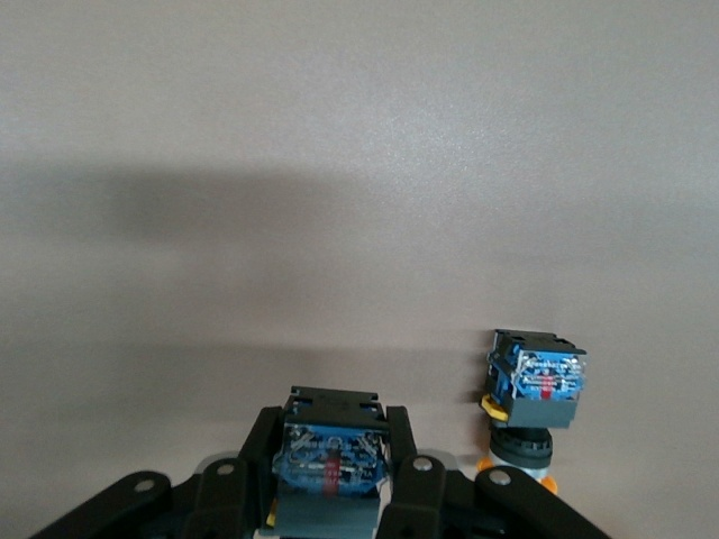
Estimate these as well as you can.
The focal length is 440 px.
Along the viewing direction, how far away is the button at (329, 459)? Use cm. 13.2 cm
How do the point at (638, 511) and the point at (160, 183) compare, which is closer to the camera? The point at (160, 183)
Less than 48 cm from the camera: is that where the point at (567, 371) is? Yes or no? Yes
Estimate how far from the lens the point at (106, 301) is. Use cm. 19.5 cm
